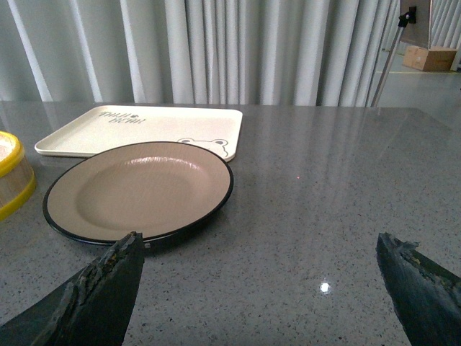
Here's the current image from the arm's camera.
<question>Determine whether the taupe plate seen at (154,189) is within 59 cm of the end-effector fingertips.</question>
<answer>yes</answer>
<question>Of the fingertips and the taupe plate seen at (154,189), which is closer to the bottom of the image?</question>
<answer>the fingertips</answer>
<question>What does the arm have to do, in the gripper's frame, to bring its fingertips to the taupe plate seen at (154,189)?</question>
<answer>11.3 cm left, then 14.0 cm down, then 25.2 cm forward</answer>
